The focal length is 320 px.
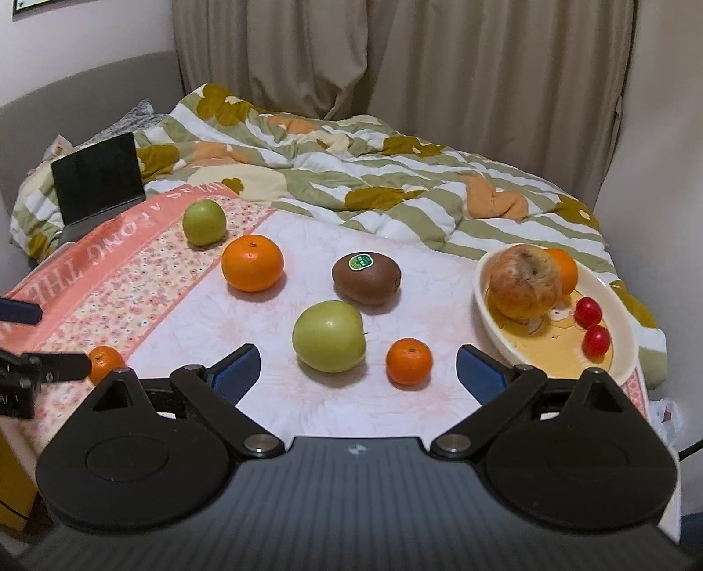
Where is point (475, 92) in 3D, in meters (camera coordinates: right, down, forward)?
(0.500, -0.741, 1.163)

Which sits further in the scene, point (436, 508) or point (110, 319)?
point (110, 319)

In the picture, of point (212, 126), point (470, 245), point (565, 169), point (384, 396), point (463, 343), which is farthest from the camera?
point (565, 169)

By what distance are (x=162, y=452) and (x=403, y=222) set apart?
25.85 inches

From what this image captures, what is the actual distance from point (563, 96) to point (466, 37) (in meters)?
0.476

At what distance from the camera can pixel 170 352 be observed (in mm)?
236

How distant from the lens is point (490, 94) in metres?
1.136

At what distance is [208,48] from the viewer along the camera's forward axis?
1262 mm

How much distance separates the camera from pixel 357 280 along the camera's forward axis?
0.926 ft

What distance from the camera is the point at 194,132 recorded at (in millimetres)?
1008

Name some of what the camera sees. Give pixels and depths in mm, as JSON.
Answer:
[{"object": "kiwi", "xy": [365, 279], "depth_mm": 280}, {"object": "dish", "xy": [615, 323], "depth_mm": 278}, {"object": "green apple", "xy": [327, 336], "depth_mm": 220}]

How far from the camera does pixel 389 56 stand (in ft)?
3.792

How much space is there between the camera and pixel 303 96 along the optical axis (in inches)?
51.55

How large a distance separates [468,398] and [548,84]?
1.366 meters

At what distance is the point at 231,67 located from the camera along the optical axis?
1.305 metres

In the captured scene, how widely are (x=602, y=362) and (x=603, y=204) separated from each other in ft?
3.780

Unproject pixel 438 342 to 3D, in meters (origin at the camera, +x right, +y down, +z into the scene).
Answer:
(0.072, 0.063, 0.273)

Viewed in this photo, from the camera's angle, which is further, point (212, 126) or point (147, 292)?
point (212, 126)
